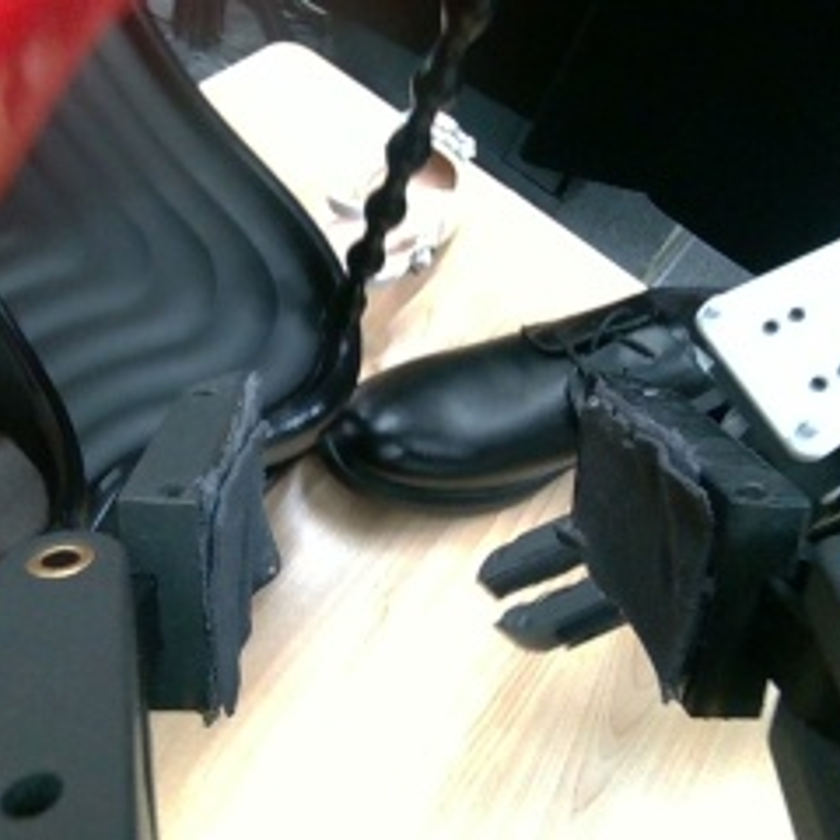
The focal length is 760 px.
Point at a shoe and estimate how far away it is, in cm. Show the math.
Location: (453, 435)
Endpoints: (502, 338), (545, 482)
Span in pixels = √((545 − 502)² + (482 − 338)²) = 150 px
True span ≈ 8.4 cm
Depth = focal length × true span / span in pixels = 760 × 8.4 / 150 = 42.6 cm
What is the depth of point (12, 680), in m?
0.058
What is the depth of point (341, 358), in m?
0.339
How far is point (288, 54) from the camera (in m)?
0.620
